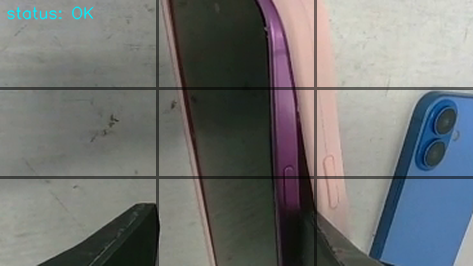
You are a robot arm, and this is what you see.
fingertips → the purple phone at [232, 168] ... 0.9 inches
